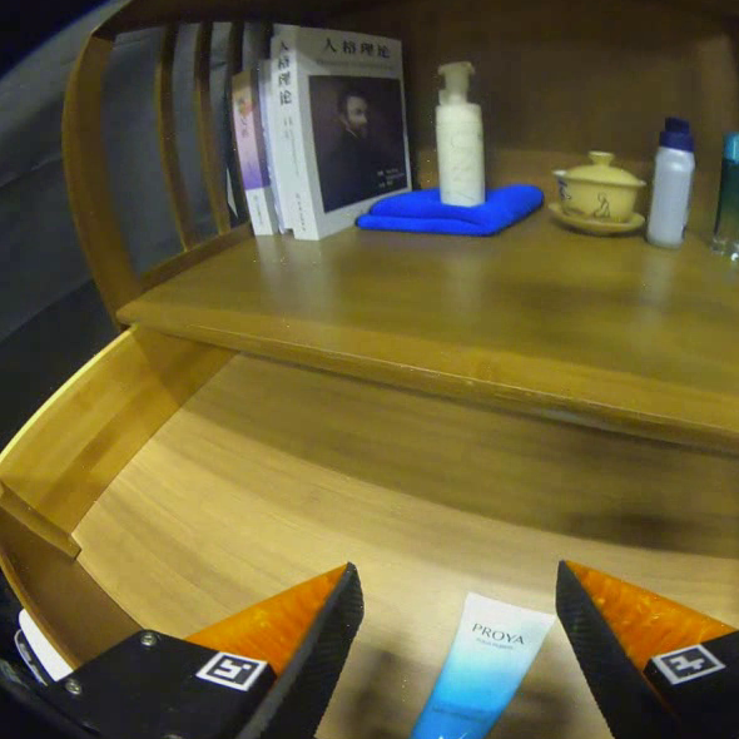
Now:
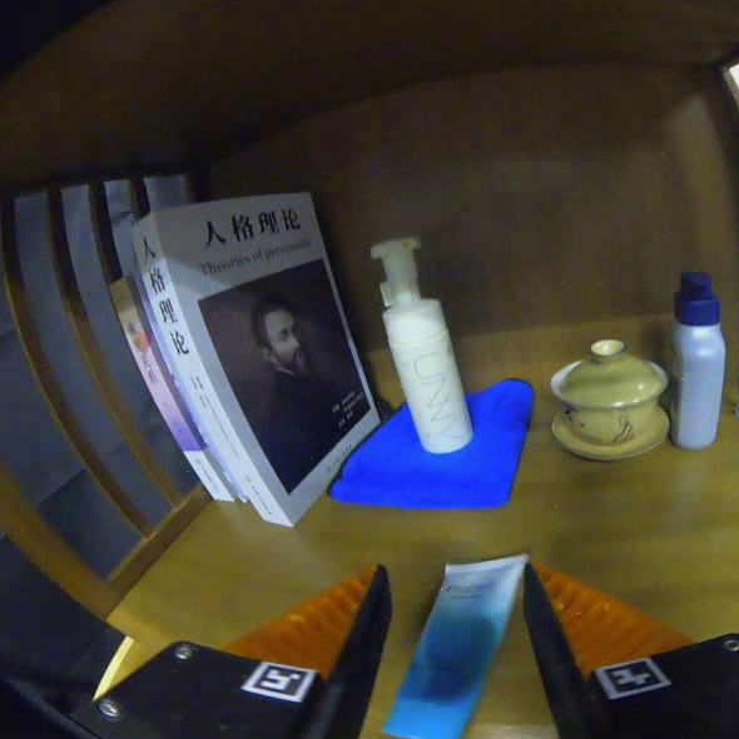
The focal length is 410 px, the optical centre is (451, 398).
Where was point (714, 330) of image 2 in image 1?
[687, 154]
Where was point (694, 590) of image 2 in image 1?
[627, 295]
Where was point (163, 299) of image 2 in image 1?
[284, 72]
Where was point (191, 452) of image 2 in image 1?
[252, 191]
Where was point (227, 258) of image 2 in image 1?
[334, 59]
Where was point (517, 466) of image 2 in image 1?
[515, 221]
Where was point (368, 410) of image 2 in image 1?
[405, 186]
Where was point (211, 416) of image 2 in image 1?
[288, 146]
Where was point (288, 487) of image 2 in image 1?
[326, 209]
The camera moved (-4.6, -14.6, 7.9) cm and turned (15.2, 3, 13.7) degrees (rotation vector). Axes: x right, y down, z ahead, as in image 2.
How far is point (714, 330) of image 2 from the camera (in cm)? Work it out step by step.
In image 1: (687, 154)
Lens distortion: too large to triangulate
Depth ≈ 22.4 cm
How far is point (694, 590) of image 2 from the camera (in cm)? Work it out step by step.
In image 1: (627, 295)
Lens distortion: too large to triangulate
Depth ≈ 16.4 cm
